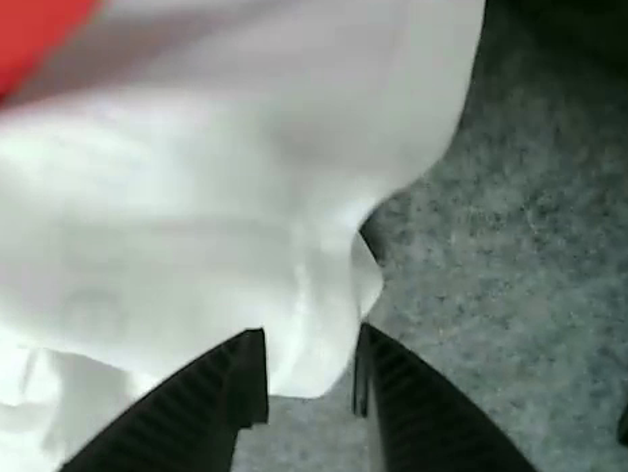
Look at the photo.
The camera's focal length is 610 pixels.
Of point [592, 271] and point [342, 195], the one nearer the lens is point [342, 195].
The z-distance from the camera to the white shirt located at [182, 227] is 135 mm.
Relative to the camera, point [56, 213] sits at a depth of 123 mm.
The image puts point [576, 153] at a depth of 180 mm.
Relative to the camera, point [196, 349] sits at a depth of 134 mm.
